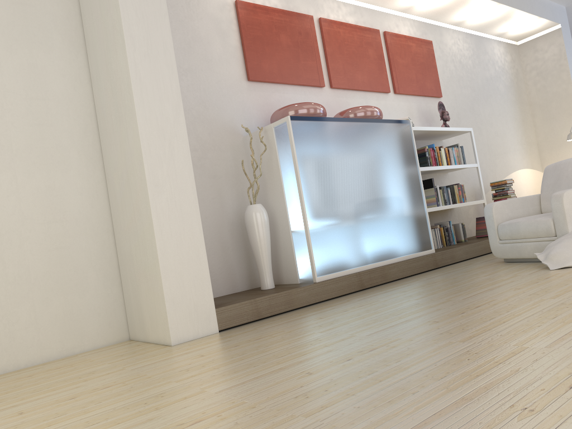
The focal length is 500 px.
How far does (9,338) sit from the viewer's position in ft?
10.7

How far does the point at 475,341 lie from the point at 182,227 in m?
1.99

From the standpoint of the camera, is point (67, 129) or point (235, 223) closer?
point (67, 129)

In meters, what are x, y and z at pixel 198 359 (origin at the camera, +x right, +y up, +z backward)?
(-0.47, -0.77, -2.64)

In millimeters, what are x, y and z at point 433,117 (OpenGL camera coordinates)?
(1977, 1304, -6629)

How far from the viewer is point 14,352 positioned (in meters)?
3.25

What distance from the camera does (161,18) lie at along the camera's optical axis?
3458mm

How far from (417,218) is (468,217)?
2.18 meters

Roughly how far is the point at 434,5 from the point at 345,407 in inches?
243

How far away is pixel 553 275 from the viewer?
343cm

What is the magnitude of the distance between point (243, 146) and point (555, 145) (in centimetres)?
608

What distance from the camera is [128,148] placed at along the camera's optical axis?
3399 mm

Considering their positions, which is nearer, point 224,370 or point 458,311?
point 224,370

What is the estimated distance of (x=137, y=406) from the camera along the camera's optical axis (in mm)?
1960

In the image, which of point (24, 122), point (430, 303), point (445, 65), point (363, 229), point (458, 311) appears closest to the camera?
point (458, 311)

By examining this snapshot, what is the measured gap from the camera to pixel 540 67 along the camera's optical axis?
27.2ft

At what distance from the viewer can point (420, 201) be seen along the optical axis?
5060mm

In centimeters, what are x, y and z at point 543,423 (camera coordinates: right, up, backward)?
(64, -52, -123)

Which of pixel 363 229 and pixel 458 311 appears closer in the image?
pixel 458 311

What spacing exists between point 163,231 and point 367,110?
101 inches

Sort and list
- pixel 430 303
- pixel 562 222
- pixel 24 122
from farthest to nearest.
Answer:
pixel 562 222 > pixel 24 122 > pixel 430 303

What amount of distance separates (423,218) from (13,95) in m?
3.76

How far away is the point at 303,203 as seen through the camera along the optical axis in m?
4.07
